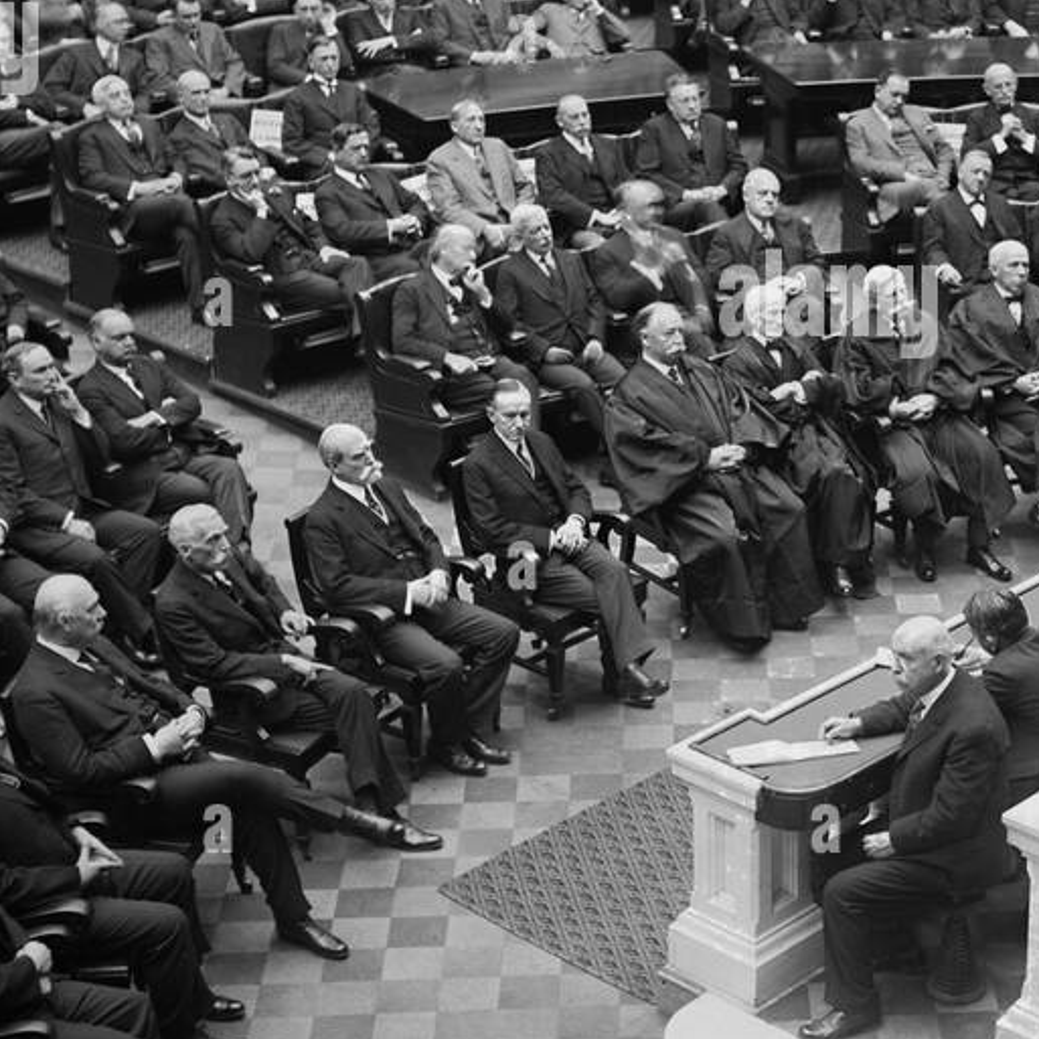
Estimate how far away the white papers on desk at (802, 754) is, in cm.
677.3
